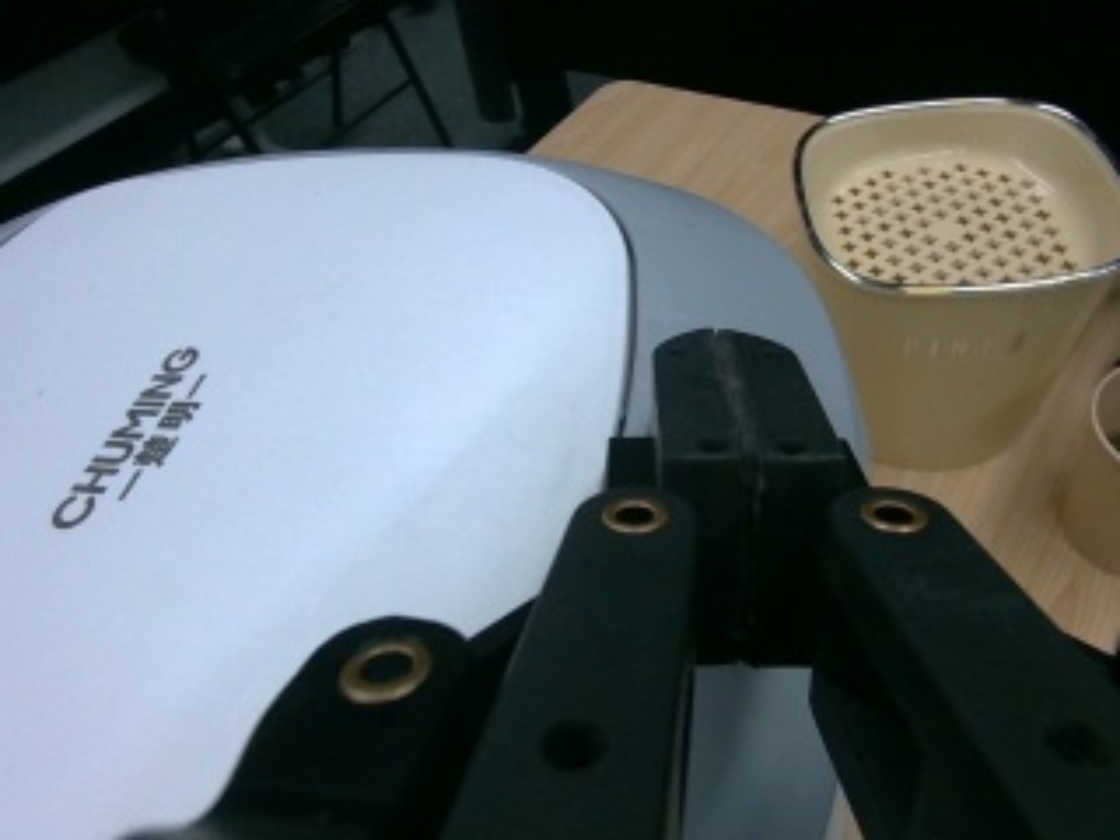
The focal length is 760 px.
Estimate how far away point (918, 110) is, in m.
0.385
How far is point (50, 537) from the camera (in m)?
0.117
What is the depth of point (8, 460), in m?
0.127
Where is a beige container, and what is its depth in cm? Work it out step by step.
Pixel: (971, 211)
Edge pixels: (948, 102), (1019, 430)
Size in pixels = sqrt((1019 - 948)^2 + (430 - 102)^2) = 336 px
Actual size ≈ 17.0 cm
Depth = focal length * actual size / size in pixels = 760 * 17.0 / 336 = 38.5 cm
